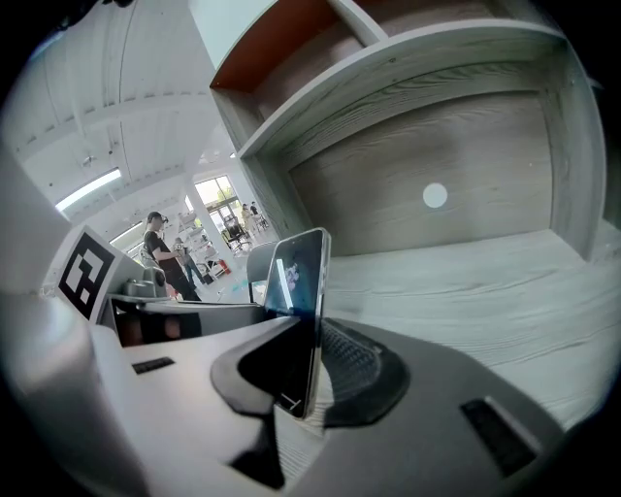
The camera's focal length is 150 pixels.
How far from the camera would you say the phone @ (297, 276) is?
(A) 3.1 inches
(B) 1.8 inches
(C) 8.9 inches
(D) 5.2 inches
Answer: D
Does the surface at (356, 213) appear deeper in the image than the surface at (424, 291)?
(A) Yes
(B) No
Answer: A
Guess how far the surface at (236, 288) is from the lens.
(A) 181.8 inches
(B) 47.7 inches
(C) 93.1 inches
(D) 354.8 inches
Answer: C
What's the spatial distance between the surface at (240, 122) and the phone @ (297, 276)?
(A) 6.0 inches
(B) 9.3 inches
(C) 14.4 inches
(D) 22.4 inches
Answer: C
